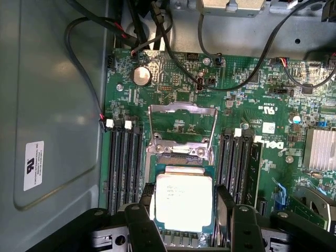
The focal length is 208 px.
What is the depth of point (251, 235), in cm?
7.7
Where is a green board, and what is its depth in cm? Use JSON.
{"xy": [236, 108], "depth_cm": 22.6}
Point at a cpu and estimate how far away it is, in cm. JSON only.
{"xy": [183, 202], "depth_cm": 14.0}
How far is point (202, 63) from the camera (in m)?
0.226
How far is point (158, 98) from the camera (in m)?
0.232
